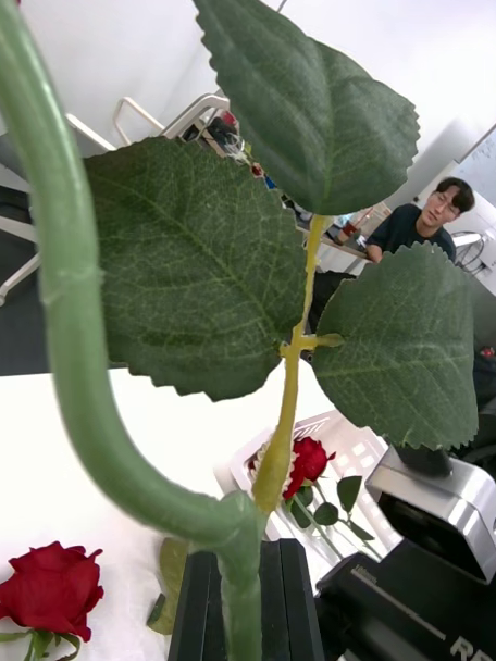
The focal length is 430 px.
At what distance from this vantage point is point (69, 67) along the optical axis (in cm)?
163.0

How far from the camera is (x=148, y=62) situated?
1.762 m

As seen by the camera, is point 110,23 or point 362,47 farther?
point 362,47

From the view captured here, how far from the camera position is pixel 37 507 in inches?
16.84

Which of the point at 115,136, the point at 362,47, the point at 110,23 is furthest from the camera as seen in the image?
the point at 362,47

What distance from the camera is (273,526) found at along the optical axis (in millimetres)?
558

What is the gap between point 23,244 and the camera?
1819mm

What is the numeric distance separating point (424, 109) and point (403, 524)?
3347 mm

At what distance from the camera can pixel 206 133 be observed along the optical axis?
204.8 centimetres

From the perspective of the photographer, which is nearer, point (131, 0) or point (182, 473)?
point (182, 473)

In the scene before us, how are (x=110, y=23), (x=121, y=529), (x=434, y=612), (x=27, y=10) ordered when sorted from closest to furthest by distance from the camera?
1. (x=434, y=612)
2. (x=121, y=529)
3. (x=27, y=10)
4. (x=110, y=23)

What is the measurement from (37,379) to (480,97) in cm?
364.0

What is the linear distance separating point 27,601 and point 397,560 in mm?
297

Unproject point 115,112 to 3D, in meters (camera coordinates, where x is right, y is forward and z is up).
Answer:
(-0.568, 1.836, 0.939)

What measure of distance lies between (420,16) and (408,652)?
2927 millimetres

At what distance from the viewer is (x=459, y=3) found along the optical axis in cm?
235.7

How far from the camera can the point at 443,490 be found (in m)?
0.147

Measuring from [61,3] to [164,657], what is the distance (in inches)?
74.33

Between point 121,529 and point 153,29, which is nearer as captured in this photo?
point 121,529

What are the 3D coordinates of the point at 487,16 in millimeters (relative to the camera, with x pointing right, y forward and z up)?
(1415, 2521, 1855)

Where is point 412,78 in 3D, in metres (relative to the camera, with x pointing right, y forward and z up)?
(1.011, 2.615, 1.549)

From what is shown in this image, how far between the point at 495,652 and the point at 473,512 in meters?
0.063

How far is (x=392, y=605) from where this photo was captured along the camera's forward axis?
0.601 feet
